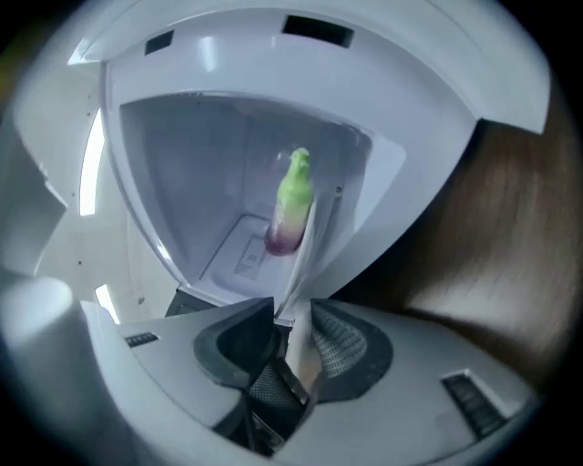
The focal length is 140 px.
Please report the distance between the lens and the point at (240, 252). Answer: About 31.7 cm.
Which one is more distant from the lens: the point at (408, 215) or the point at (248, 238)? Answer: The point at (248, 238).
Could you figure out which of the point at (269, 146) and the point at (269, 278) is farther away? Answer: The point at (269, 278).
Find the distance between the point at (248, 238) and the point at (237, 236). Answer: About 3.0 cm.
For this image, is the point at (237, 236) less than 10 cm away from the camera? (yes/no) Answer: No.
How far does the camera sit from the point at (194, 168)? Answer: About 13.9 cm.
